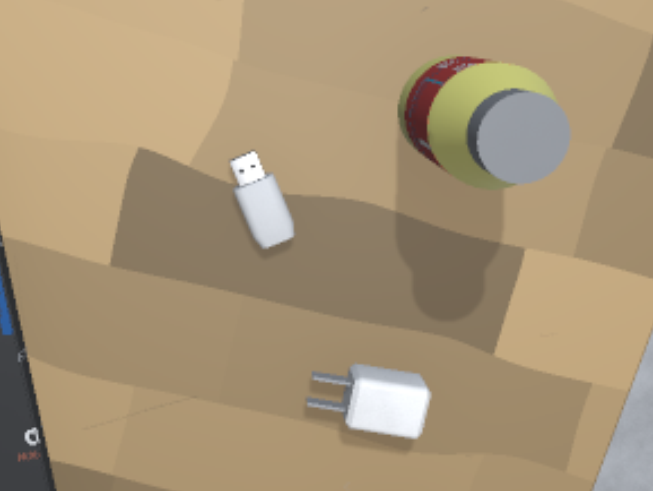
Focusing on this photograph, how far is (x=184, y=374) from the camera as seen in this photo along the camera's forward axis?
40.5 cm

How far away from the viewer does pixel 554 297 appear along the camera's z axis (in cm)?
41.6

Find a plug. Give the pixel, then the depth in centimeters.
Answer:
[260, 202], 37.8 centimeters

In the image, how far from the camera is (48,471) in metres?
0.40

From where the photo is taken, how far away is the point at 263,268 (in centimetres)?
39.6

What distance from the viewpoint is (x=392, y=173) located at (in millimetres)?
392

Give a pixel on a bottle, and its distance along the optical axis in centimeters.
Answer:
(484, 121), 29.6 centimeters

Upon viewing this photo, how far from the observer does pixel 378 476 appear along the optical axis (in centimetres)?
42.9

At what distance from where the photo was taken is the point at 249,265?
39.5 cm
